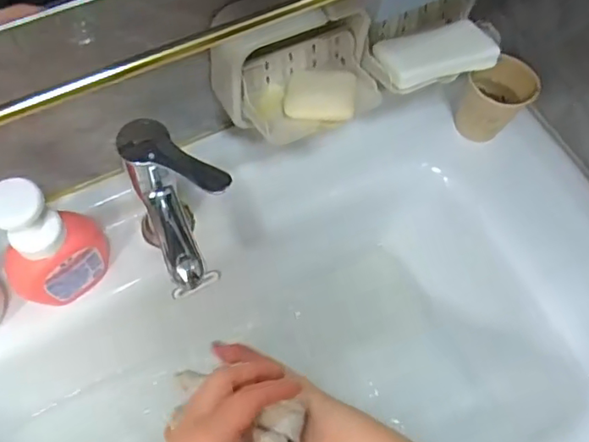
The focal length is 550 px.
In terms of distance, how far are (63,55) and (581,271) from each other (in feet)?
1.806

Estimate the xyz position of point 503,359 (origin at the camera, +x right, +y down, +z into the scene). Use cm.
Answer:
(23.1, 15.4, 62.3)

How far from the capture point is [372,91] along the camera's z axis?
1.656 feet

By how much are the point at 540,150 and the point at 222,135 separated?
0.369m

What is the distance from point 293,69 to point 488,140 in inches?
10.86

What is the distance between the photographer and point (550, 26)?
616 mm

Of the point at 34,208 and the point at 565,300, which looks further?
the point at 565,300

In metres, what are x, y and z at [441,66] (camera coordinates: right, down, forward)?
(0.134, -0.141, 0.511)

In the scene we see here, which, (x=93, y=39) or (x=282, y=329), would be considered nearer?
(x=93, y=39)

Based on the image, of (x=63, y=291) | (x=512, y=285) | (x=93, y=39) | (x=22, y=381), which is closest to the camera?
(x=93, y=39)

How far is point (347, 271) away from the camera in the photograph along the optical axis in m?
0.687

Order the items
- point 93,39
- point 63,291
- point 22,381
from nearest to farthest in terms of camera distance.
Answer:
point 93,39 → point 63,291 → point 22,381

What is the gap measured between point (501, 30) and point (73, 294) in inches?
22.55

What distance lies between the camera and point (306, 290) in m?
0.678

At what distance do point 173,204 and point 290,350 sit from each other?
277 mm

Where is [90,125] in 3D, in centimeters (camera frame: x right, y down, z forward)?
(-18.6, -8.6, 49.4)

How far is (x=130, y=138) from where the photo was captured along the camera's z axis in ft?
1.407

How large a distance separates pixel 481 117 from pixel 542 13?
0.430 feet

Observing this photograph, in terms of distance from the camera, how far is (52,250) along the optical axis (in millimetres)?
466

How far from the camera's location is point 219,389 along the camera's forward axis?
0.366 m

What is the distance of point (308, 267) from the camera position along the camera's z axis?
2.222 feet

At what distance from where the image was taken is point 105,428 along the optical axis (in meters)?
0.620

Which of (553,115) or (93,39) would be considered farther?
(553,115)
